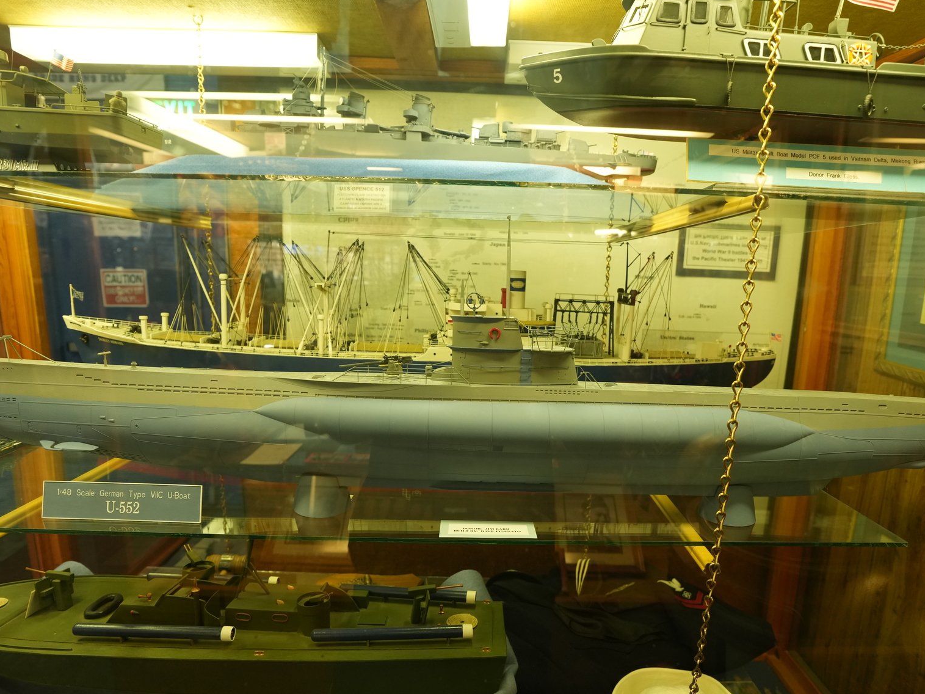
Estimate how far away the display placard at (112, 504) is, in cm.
69.2
